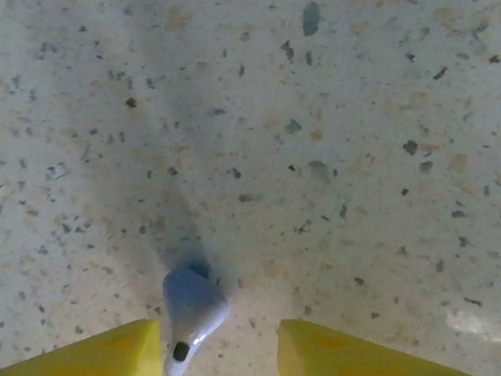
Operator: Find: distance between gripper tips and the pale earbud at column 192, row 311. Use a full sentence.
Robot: Right now, the pale earbud at column 192, row 311 is 8 millimeters from the gripper tips.
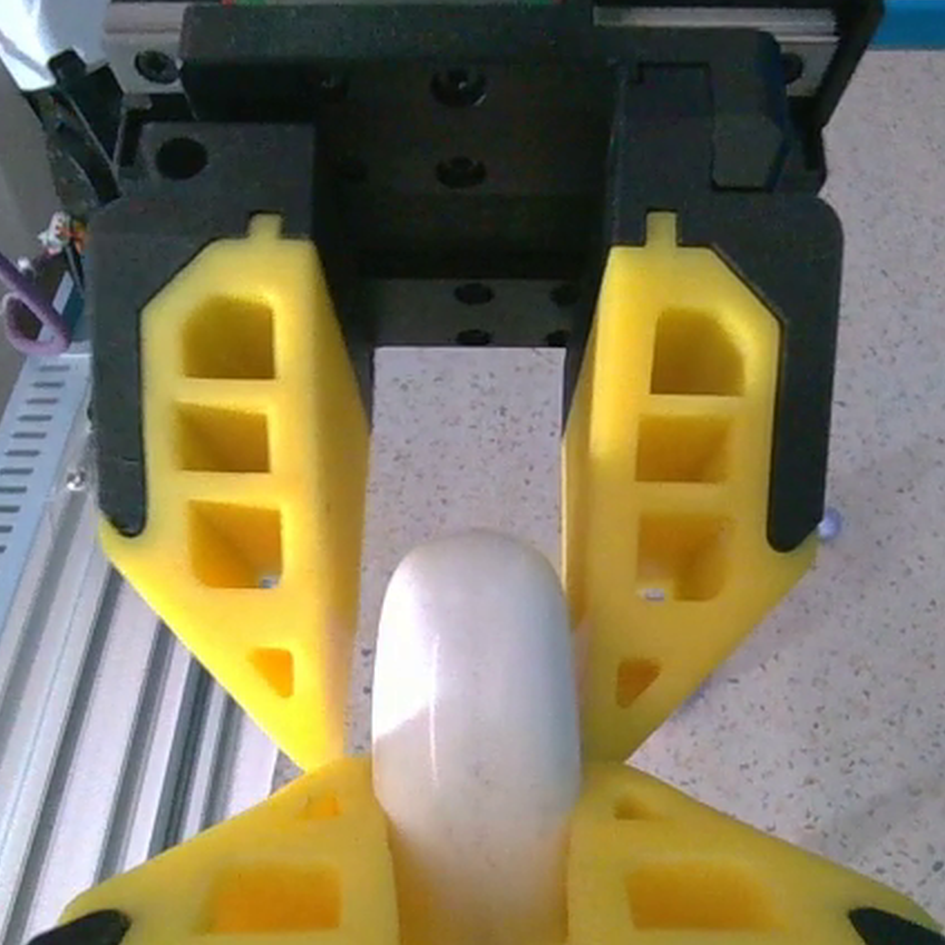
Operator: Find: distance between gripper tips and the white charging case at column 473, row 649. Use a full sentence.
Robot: Right now, the white charging case at column 473, row 649 is 23 millimeters from the gripper tips.
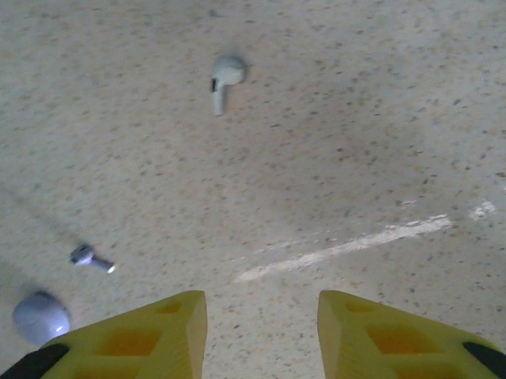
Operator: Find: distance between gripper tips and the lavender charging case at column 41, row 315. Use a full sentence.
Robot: Right now, the lavender charging case at column 41, row 315 is 280 millimeters from the gripper tips.
